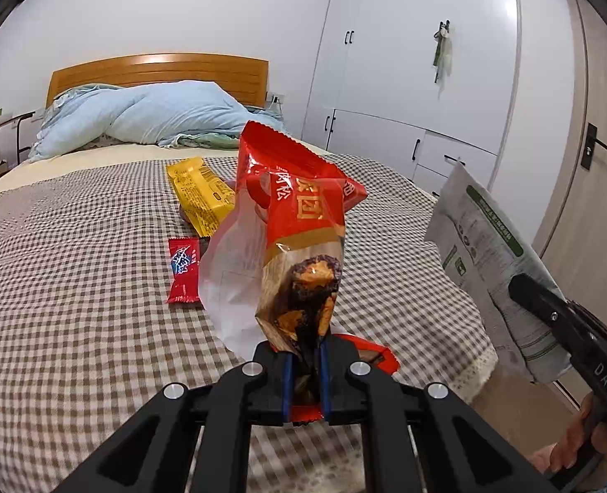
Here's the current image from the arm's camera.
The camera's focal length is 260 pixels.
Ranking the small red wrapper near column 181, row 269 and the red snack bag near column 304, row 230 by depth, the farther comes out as the small red wrapper.
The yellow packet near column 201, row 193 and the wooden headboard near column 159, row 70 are 69.1 inches apart.
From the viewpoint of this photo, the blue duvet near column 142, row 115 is 35.1 inches away.
